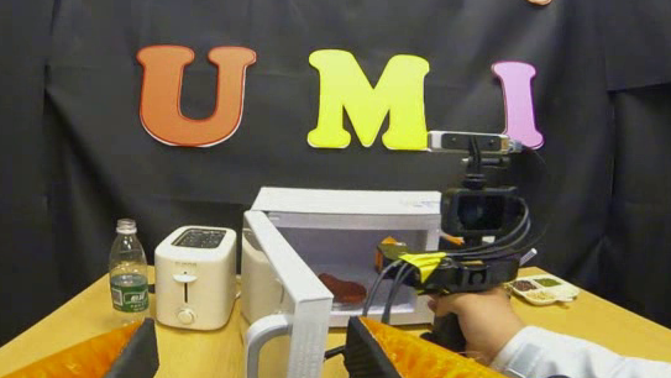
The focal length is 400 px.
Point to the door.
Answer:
(294, 305)

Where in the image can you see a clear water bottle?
[127,268]

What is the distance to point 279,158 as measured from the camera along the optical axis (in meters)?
0.972

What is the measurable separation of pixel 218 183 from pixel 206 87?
0.277 meters

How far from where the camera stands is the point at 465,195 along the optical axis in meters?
0.428

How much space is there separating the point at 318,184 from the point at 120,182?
49.6cm

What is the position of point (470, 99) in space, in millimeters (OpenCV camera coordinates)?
(384, -270, 1033)

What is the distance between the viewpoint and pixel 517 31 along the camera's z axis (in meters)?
1.048

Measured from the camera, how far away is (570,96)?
1.065m

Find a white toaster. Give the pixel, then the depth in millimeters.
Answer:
[195, 274], 558 millimeters

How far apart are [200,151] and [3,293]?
64.2 cm

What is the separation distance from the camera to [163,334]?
0.548 metres

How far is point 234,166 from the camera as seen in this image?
945 mm

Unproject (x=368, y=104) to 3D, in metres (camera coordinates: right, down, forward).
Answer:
(0.092, -0.248, 1.010)

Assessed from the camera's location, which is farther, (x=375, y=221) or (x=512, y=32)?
(x=512, y=32)

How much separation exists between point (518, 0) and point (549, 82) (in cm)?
31.2

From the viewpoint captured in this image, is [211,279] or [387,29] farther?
[387,29]

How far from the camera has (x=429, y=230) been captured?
607 mm

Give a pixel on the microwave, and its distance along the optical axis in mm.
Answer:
[344,206], 633 mm

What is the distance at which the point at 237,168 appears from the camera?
37.31 inches

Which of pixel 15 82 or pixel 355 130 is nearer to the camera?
pixel 15 82
